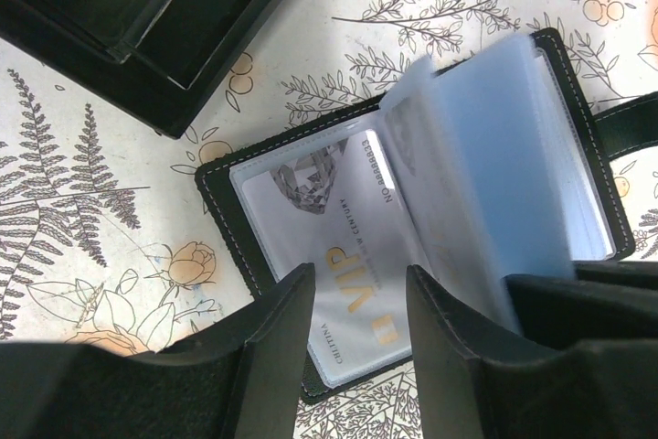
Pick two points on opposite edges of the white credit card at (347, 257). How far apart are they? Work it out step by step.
Real size ≈ 8.8 cm
Edges: (303, 155), (392, 362)
Size in the image = √((392 − 303)² + (362 − 155)²) = 225 px
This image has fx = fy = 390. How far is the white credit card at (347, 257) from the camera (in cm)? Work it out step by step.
Distance = focal length × real size ÷ size in the image = 390 × 8.8 ÷ 225 = 15.3 cm
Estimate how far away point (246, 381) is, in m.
0.064
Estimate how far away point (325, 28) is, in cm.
15.5
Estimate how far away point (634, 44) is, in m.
0.170
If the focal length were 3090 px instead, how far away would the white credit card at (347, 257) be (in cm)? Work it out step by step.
Distance = focal length × real size ÷ size in the image = 3090 × 8.8 ÷ 225 = 120.9 cm
